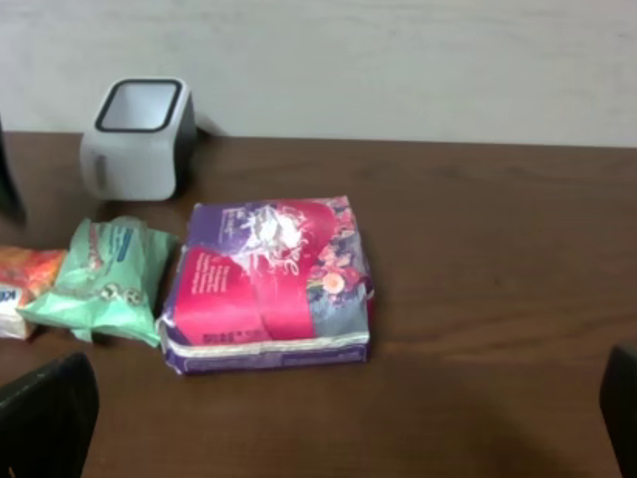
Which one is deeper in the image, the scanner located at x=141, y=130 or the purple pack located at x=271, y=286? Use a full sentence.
In terms of distance to the camera, between the purple pack located at x=271, y=286 and the scanner located at x=141, y=130 the larger belongs to the scanner.
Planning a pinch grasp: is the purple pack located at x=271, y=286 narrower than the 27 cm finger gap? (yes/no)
Yes.
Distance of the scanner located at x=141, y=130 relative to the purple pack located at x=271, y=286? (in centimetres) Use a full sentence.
The vector from the purple pack located at x=271, y=286 to the scanner located at x=141, y=130 has a length of 25.5 cm.
